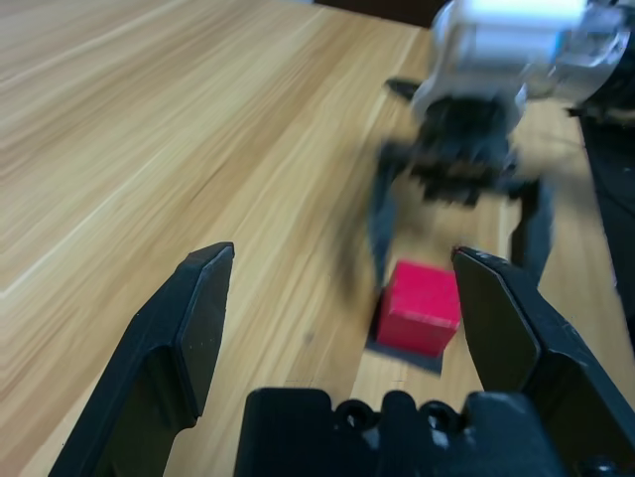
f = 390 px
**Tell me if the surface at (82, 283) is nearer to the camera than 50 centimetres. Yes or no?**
Yes.

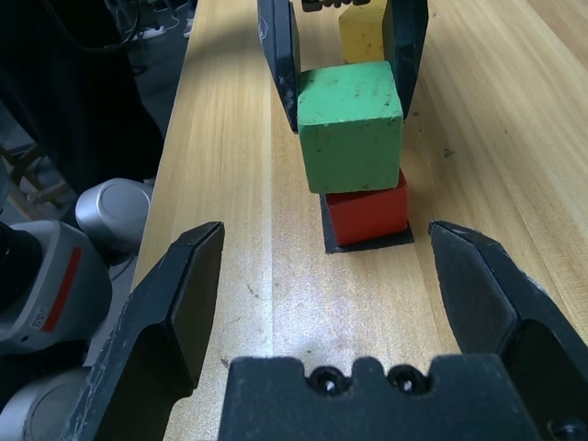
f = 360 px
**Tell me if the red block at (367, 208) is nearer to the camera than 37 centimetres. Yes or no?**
Yes.

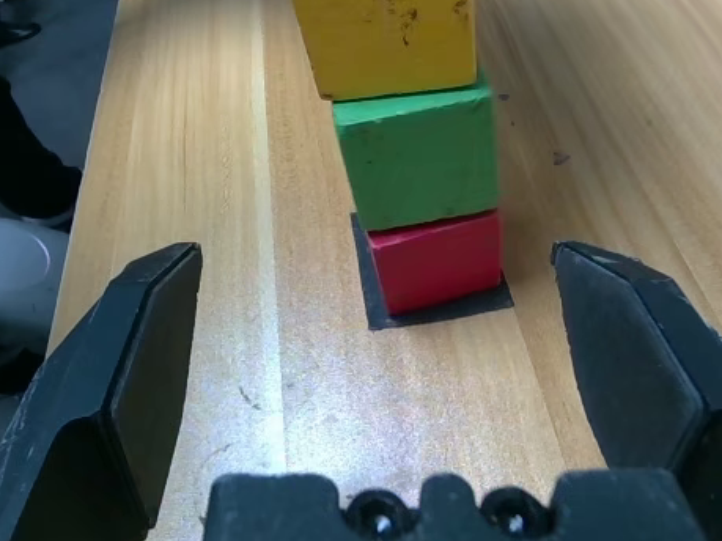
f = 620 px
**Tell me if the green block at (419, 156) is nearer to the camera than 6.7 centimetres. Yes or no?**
No.

